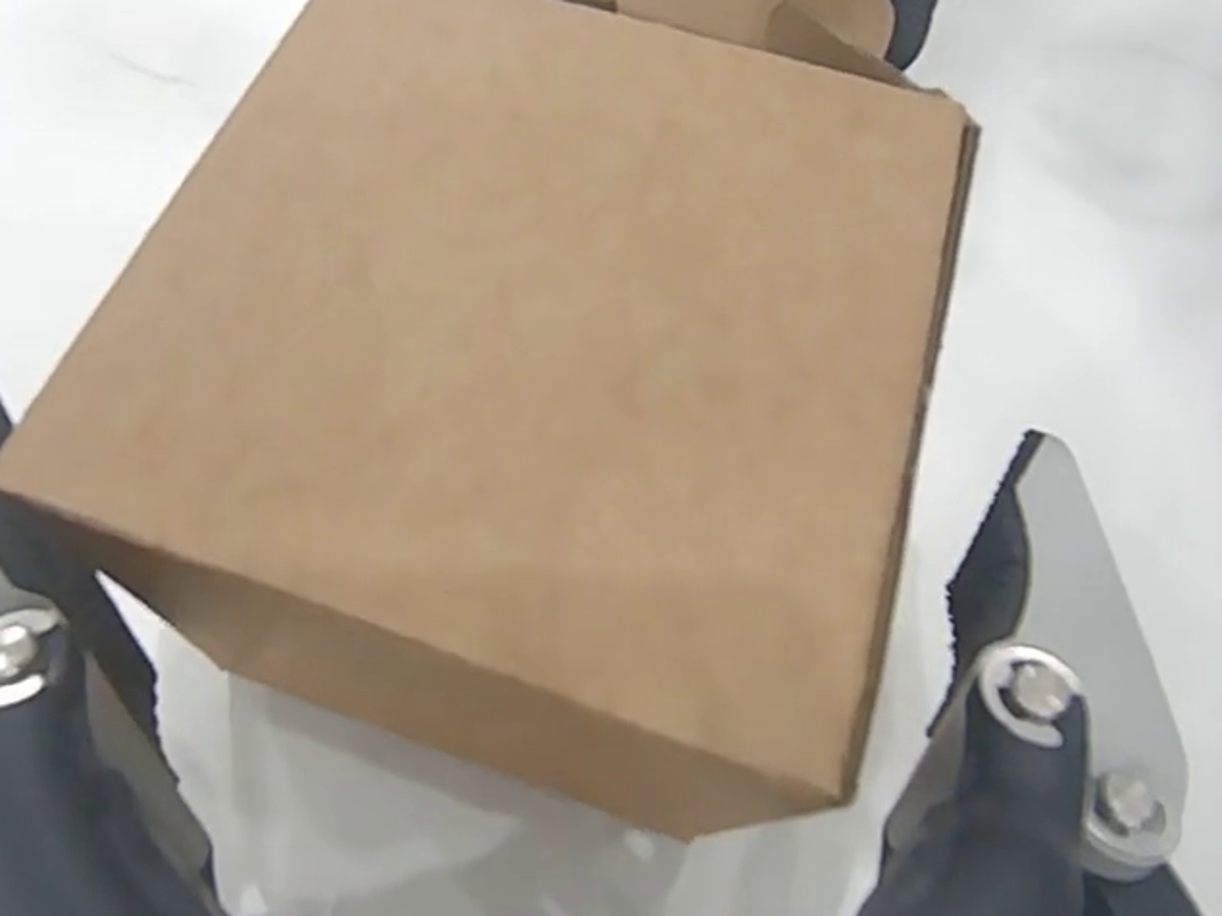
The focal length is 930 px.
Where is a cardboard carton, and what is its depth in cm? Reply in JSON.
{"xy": [499, 401], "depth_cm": 8.5}
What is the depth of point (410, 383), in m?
0.086
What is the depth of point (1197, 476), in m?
0.174
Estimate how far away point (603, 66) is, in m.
0.107
